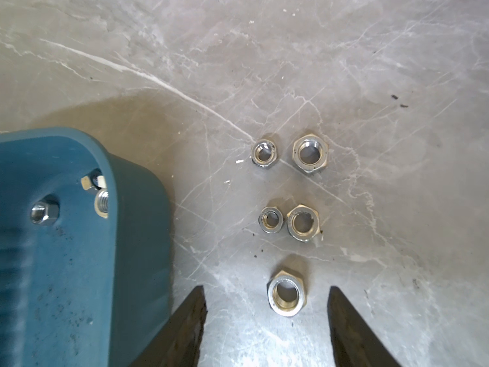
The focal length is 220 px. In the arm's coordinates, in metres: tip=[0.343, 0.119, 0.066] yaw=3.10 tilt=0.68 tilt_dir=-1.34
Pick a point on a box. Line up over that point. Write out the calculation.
Box: pixel (28, 280)
Spot straight below the gripper: (279, 271)
Offset right in the image ≈ -0.214 m
Offset up in the image ≈ -0.019 m
Image right, in the arm's axes = (cos(yaw), sin(yaw)) = (cos(3.10), sin(3.10)) = (-0.999, 0.042)
Image up, in the arm's axes = (-sin(yaw), cos(yaw)) = (-0.042, -0.999)
Move = offset right * image right + offset up * image up = -0.214 * (-0.999, 0.042) + (-0.019) * (-0.042, -0.999) = (0.215, 0.010) m
New position = tip + move = (0.343, 0.119) + (0.215, 0.010) = (0.558, 0.129) m
Distance to move = sqrt(0.215^2 + 0.010^2) = 0.215 m
Lined up before moving (within 0.02 m)? 0.215 >= 0.02, so no
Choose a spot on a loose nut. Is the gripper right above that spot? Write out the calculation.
Loose nut: pixel (286, 292)
Spot straight below the gripper: (279, 271)
Offset right in the image ≈ 0.004 m
Offset up in the image ≈ -0.014 m
Image right, in the arm's axes = (cos(yaw), sin(yaw)) = (cos(3.10), sin(3.10)) = (-0.999, 0.042)
Image up, in the arm's axes = (-sin(yaw), cos(yaw)) = (-0.042, -0.999)
Move = offset right * image right + offset up * image up = 0.004 * (-0.999, 0.042) + (-0.014) * (-0.042, -0.999) = (-0.003, 0.014) m
New position = tip + move = (0.343, 0.119) + (-0.003, 0.014) = (0.340, 0.133) m
Distance to move = sqrt((-0.003)^2 + 0.014^2) = 0.014 m
Lined up (within 0.02 m)? 0.014 < 0.02, so yes
